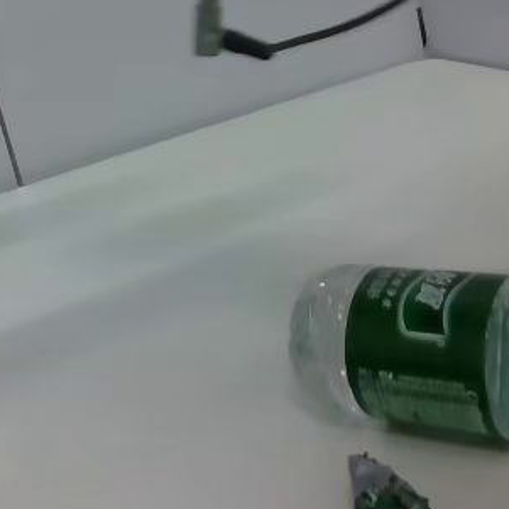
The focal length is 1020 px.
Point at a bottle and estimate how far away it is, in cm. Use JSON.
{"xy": [469, 372], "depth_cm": 35.8}
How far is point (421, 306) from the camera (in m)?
0.38
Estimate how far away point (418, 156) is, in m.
0.71
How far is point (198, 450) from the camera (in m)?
0.43
